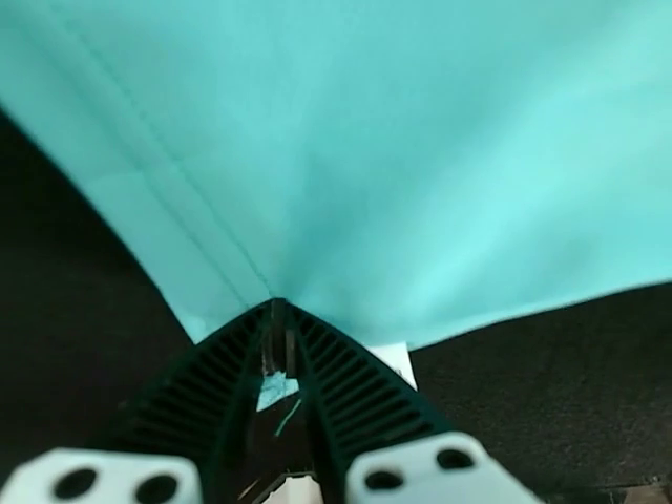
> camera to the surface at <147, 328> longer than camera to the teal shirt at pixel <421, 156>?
yep
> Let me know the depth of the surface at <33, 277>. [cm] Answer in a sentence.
The camera sees the surface at <33, 277> at a depth of 13.5 cm.
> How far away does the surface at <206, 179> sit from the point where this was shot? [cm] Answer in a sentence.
The distance from the camera to the surface at <206, 179> is 12.5 cm.
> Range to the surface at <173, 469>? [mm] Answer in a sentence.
From the viewpoint of this photo, the surface at <173, 469> is 71 mm away.
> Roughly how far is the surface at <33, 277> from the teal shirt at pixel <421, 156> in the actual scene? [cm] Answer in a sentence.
The direct distance between the surface at <33, 277> and the teal shirt at pixel <421, 156> works out to 11.3 cm.
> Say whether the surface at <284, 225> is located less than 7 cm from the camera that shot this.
nope
